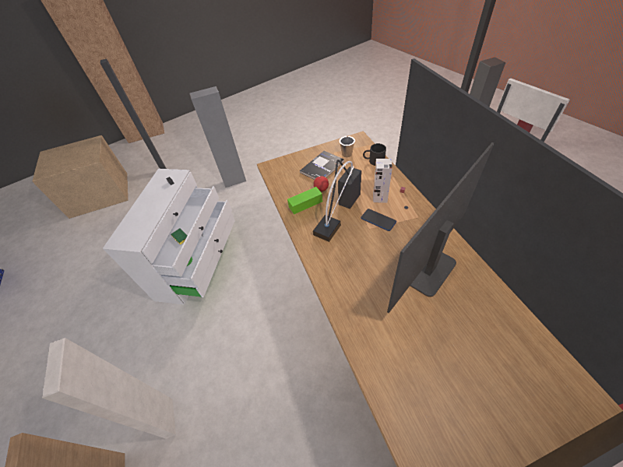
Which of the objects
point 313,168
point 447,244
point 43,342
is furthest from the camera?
point 43,342

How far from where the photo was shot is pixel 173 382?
198.9 centimetres

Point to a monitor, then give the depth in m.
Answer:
(435, 240), 1.130 m

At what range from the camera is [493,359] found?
3.518 feet

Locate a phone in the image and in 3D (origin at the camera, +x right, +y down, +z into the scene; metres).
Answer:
(378,219), at (0.312, -0.063, 1.490)

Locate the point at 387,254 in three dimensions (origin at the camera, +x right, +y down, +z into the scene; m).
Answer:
(0.325, 0.088, 1.376)

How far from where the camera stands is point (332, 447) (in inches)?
67.36

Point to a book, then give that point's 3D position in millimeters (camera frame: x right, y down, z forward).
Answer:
[321, 166], at (53, -367, 1755)

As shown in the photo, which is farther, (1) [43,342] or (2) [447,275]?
(1) [43,342]

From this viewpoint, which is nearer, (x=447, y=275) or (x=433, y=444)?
(x=433, y=444)

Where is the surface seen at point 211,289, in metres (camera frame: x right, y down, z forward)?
(-0.744, 0.414, 2.394)

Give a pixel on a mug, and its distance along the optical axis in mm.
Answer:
[374, 155], 1698 mm

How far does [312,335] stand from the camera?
210.8 centimetres

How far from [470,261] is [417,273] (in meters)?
0.293

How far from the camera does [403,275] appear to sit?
99.6 cm

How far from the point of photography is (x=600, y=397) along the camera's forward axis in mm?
980

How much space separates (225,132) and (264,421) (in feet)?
7.055

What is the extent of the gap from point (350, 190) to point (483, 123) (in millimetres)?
662

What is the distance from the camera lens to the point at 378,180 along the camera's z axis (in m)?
1.461

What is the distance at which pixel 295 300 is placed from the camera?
7.469 feet

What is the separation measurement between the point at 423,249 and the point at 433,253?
163 millimetres
